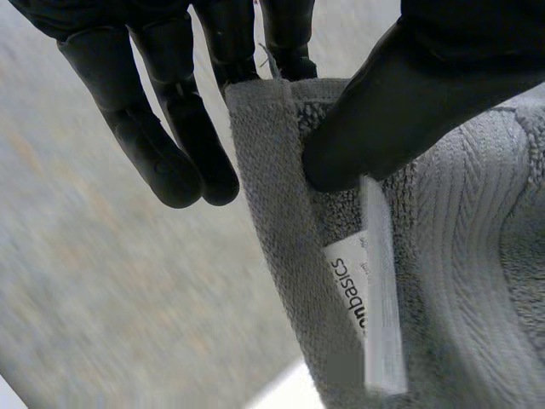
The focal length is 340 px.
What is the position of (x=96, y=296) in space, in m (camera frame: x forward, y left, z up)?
(0.564, 0.300, -0.152)

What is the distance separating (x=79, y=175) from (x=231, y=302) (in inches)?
13.58

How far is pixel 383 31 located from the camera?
0.732 meters

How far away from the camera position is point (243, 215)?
0.632m

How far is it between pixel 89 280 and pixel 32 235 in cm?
11.7

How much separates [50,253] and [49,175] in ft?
0.424

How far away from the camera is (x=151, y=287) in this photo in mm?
585

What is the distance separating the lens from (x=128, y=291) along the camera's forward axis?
0.575 meters

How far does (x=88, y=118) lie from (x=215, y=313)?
16.10 inches

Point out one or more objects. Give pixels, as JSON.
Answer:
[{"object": "white label", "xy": [363, 299]}]

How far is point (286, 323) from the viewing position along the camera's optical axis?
0.640 meters

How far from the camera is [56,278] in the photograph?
0.551 m

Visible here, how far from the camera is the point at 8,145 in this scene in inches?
21.35

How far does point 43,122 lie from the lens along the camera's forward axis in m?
0.555

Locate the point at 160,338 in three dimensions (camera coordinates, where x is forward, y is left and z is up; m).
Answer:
(0.584, 0.198, -0.231)
